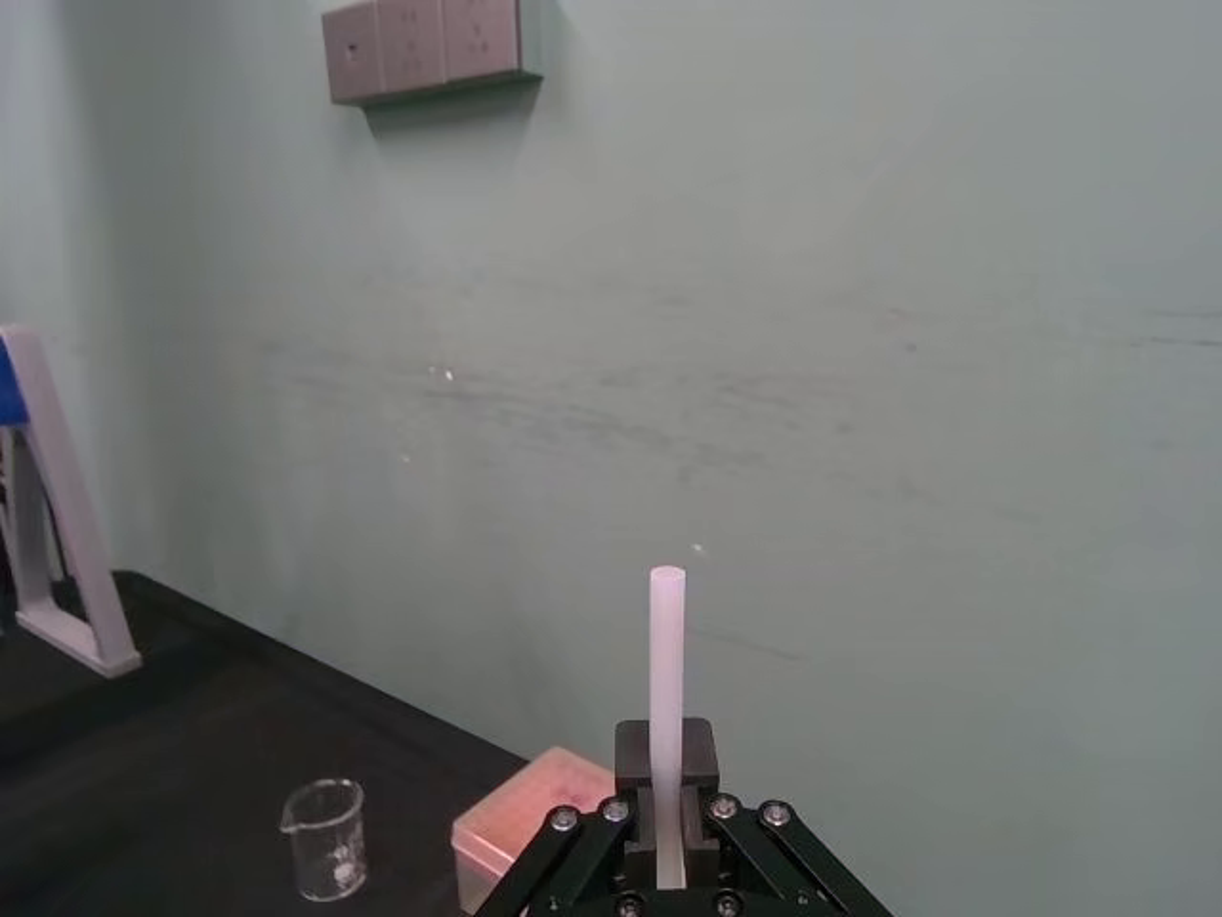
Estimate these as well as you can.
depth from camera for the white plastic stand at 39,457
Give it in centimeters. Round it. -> 57
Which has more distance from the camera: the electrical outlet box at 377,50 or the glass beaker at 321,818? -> electrical outlet box
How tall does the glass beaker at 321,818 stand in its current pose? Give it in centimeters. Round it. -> 5
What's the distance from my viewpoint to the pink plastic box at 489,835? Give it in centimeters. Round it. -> 37
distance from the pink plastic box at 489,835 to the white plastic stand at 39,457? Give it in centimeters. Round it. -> 47
